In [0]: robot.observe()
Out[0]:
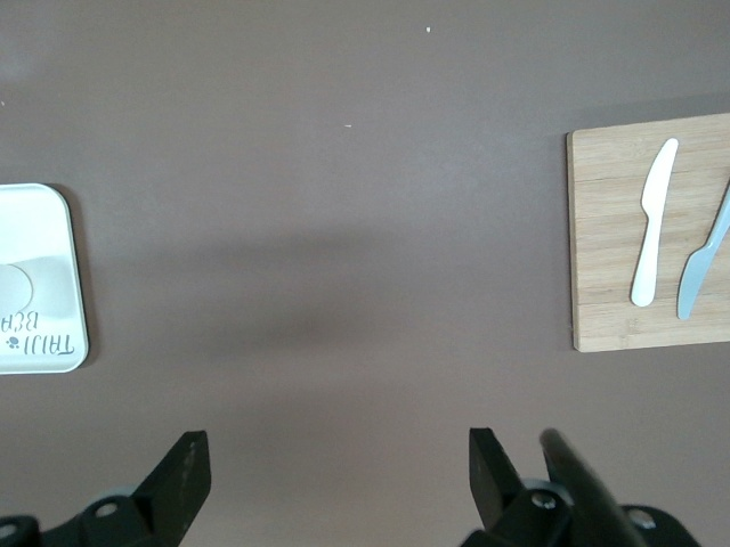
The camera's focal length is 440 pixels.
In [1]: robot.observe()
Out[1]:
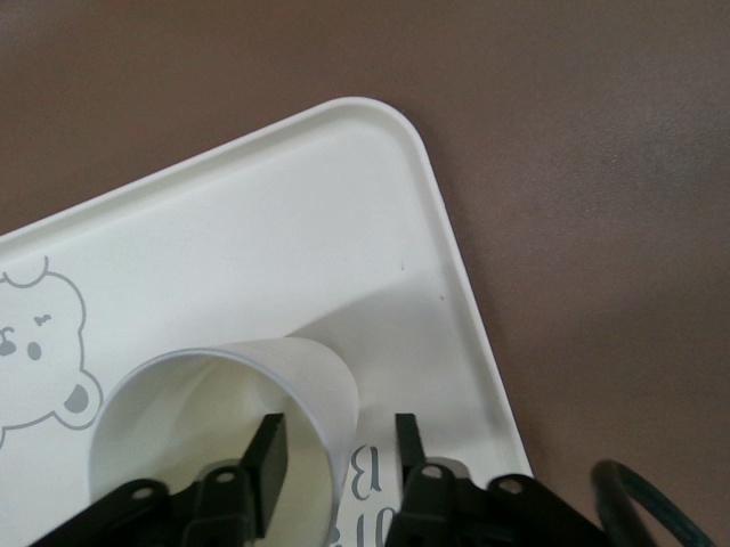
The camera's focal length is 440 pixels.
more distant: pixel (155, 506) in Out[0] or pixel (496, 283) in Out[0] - Pixel (496, 283) in Out[0].
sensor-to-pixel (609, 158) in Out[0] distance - 45 cm.
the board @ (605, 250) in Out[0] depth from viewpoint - 46 cm.
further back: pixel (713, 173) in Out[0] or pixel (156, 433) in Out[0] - Pixel (156, 433) in Out[0].
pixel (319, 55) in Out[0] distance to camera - 46 cm.
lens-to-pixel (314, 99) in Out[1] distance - 20 cm.
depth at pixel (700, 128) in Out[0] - 44 cm.
